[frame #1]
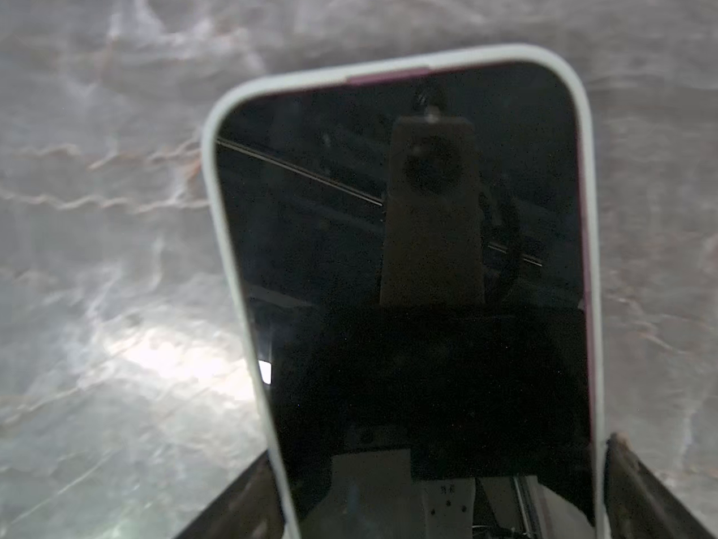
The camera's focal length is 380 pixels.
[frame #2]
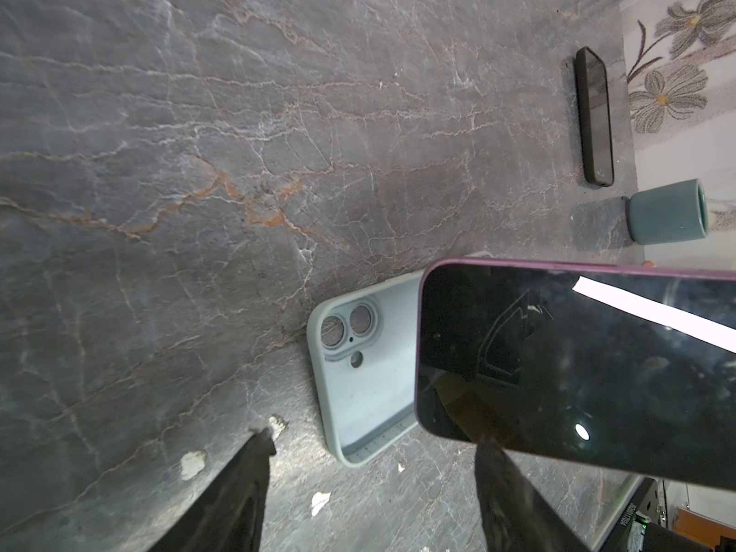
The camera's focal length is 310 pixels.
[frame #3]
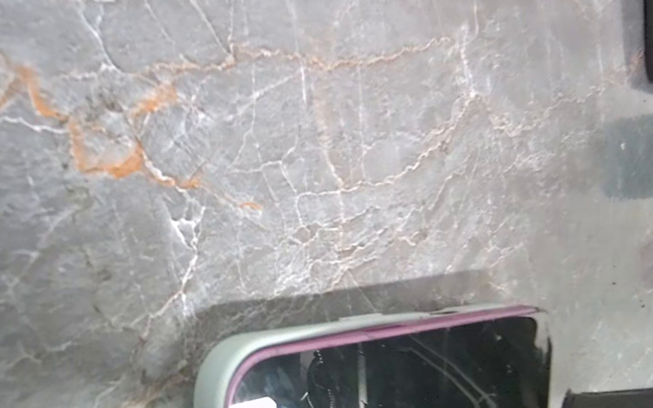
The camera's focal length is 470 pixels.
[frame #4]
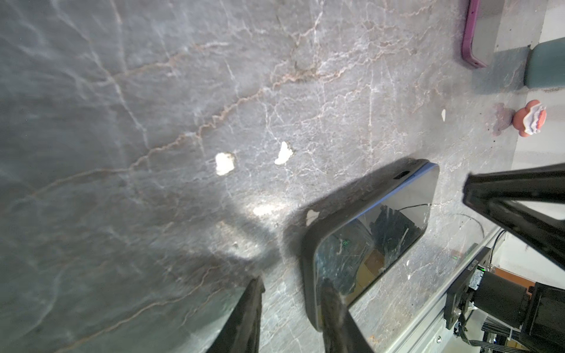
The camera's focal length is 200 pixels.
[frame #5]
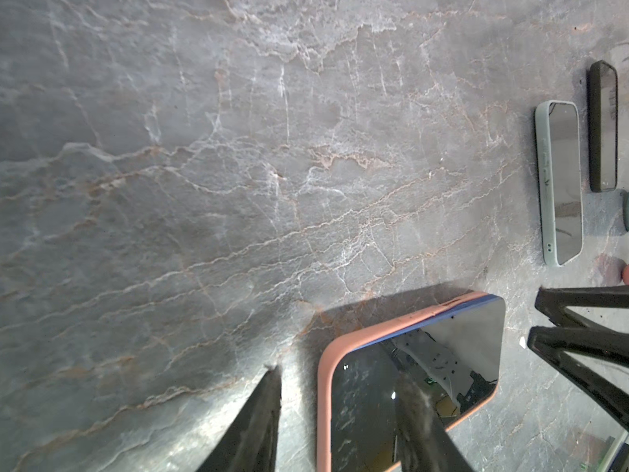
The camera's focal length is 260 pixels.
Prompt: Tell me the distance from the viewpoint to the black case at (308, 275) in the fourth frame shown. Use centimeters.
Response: It's 11.1 cm away.

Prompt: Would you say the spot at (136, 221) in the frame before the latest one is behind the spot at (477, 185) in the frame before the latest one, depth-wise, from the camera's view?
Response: no

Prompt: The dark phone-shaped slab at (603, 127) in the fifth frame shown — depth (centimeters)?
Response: About 29.5 cm from the camera.

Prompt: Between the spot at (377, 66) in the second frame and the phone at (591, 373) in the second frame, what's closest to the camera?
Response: The phone at (591, 373) in the second frame is closer.

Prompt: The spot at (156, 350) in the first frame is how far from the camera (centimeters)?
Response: The camera is 10.4 cm from the spot at (156, 350) in the first frame.

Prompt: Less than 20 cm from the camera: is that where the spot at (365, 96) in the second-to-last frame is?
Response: yes

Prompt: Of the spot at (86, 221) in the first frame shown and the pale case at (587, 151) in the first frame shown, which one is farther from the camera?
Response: That's the spot at (86, 221) in the first frame shown.

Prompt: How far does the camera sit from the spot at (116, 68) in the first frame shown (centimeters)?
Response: 9.0 cm or so.

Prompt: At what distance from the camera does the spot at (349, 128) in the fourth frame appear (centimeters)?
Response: 12.2 cm or so.

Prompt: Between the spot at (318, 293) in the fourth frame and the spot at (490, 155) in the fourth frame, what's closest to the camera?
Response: The nearer one is the spot at (318, 293) in the fourth frame.

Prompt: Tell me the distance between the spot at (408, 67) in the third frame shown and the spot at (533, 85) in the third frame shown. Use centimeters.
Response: Best guess: 9.7 cm.

